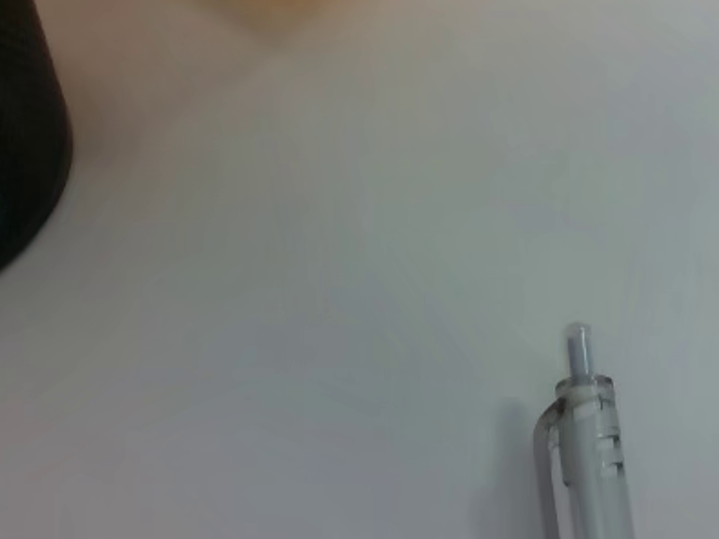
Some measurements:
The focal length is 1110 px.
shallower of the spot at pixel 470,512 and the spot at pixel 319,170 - the spot at pixel 470,512
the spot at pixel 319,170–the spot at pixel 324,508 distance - 79 millimetres
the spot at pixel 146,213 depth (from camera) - 251 millimetres
